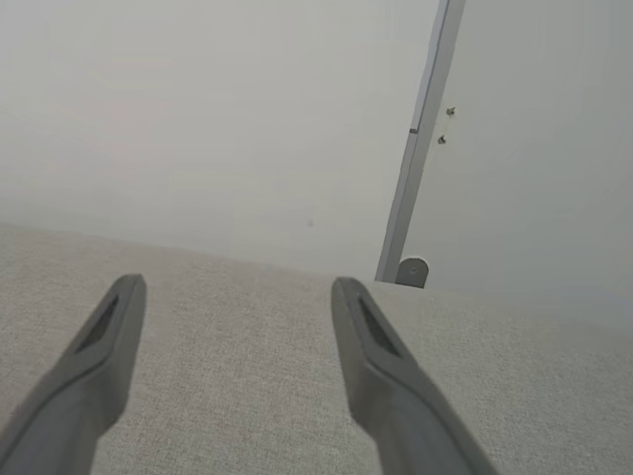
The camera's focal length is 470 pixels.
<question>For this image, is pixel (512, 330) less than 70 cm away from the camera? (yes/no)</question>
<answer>yes</answer>
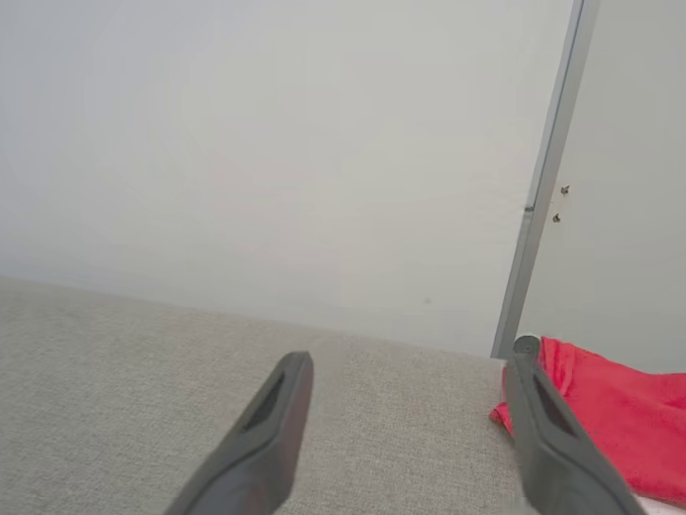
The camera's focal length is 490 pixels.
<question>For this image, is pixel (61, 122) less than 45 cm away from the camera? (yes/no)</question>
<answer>no</answer>
